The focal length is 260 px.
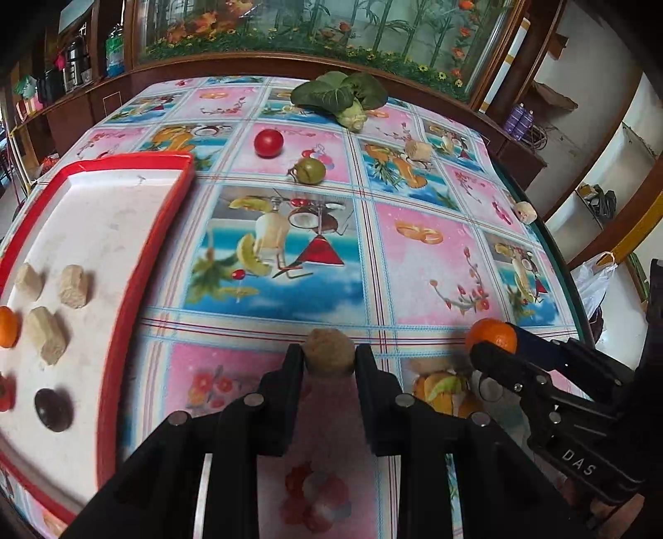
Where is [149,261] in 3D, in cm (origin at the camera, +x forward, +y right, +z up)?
(13.0, -11.1, 1.5)

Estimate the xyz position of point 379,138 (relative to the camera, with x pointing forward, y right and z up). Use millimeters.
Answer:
(325, 77, 216)

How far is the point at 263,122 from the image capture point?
283 millimetres

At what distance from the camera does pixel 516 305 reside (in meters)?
0.211

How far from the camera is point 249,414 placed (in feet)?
0.225

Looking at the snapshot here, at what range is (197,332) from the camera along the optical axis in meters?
0.137

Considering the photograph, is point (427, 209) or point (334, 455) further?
point (427, 209)

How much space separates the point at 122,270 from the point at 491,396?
0.951ft

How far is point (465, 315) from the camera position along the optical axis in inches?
7.37

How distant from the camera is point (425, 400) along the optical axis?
144mm

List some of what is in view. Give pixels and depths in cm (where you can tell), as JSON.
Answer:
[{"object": "leafy green vegetable", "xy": [340, 98], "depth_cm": 28.3}, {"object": "green fruit", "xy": [311, 171], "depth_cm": 21.2}, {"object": "dark round fruit", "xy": [54, 409]}, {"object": "red tomato", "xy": [267, 143], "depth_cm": 22.2}, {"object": "red-rimmed white tray", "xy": [156, 248], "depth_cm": 13.9}]

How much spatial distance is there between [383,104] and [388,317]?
342 mm

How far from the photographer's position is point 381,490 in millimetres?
109

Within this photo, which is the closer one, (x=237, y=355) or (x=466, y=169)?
(x=237, y=355)

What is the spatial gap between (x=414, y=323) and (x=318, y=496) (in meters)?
0.130

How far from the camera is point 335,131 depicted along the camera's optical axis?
0.305 meters

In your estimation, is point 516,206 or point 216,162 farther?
point 516,206

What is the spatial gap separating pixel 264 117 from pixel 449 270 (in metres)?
0.312
